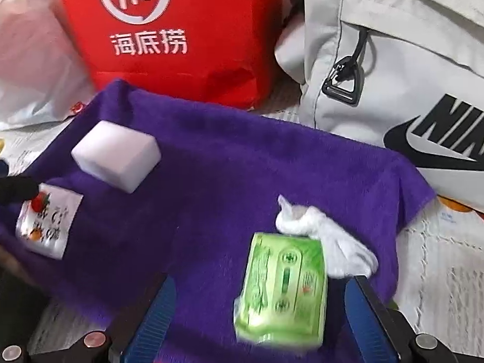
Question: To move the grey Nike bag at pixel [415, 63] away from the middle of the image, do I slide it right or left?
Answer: right

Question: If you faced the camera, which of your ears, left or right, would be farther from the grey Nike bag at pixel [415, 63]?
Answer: right

